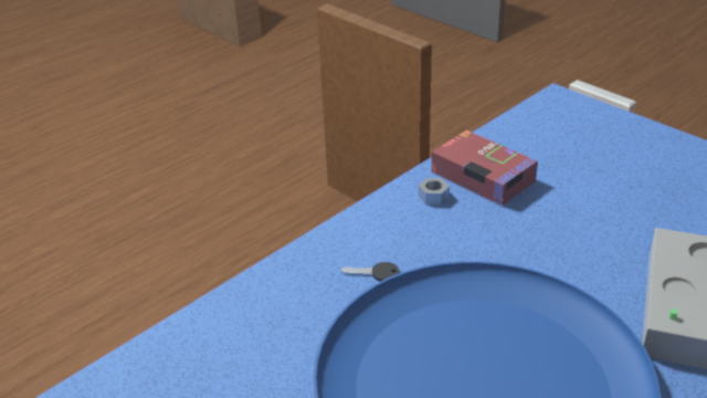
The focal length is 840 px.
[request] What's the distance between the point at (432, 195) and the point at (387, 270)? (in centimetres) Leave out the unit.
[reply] 11
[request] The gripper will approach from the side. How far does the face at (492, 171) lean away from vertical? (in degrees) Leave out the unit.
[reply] 89
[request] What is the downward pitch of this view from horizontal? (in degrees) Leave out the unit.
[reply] 36
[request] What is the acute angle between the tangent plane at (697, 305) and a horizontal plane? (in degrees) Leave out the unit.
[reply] 0
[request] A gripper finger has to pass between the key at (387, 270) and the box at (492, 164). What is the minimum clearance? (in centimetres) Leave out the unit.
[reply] 13
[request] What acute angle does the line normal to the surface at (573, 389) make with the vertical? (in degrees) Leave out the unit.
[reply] 0
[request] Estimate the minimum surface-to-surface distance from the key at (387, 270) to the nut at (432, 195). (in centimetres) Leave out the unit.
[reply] 9
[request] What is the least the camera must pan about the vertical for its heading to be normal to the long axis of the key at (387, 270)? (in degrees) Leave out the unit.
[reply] 15
